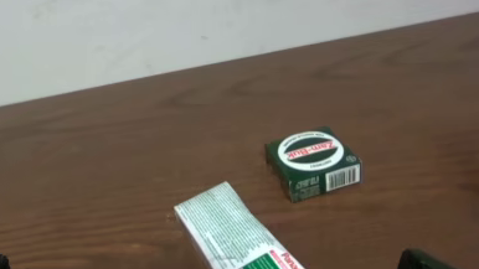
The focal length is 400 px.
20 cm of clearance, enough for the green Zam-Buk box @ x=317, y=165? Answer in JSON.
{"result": true}
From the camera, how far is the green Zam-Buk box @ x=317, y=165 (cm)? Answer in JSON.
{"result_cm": 33.5}
